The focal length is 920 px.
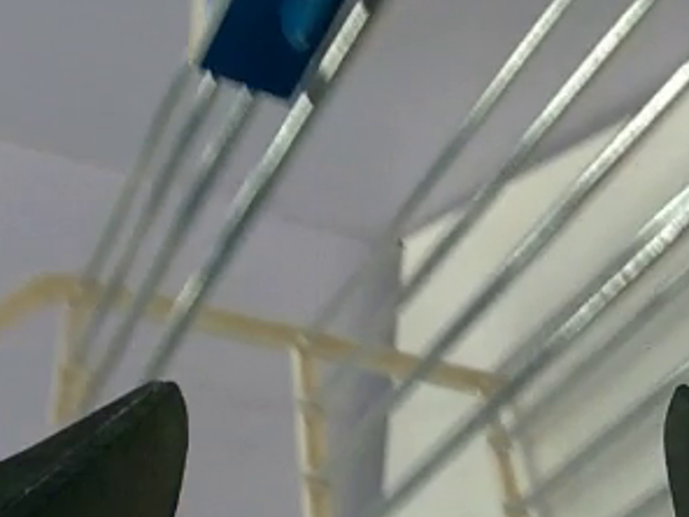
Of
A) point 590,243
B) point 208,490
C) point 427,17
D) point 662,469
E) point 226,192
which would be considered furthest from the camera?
point 226,192

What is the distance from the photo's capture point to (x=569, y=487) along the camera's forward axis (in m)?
0.655

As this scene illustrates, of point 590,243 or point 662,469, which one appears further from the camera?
point 590,243

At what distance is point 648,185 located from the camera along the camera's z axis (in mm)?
659

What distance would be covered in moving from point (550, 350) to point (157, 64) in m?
0.375

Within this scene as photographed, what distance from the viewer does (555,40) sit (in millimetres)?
639

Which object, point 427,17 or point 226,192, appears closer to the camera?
point 427,17

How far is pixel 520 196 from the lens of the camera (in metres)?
0.809

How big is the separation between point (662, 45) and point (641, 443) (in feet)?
0.914

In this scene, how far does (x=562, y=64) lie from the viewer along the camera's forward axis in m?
0.666

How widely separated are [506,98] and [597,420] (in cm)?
25.8

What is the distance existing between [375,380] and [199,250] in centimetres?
22.9

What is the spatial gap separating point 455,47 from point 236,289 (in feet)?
1.231

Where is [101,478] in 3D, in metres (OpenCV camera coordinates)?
(-0.030, 0.027, 0.115)

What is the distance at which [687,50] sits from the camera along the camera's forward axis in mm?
630

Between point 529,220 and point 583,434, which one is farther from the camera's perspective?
point 529,220

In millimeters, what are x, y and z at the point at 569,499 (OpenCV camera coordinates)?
(163, 175, 651)

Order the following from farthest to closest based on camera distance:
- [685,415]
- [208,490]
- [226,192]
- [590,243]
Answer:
[226,192], [208,490], [590,243], [685,415]

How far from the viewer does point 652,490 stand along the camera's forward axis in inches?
22.80

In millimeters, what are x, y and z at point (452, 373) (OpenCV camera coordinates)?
(87, 92, 724)

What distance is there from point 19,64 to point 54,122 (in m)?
0.087

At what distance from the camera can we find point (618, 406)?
631 millimetres

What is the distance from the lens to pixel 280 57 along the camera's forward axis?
273 mm
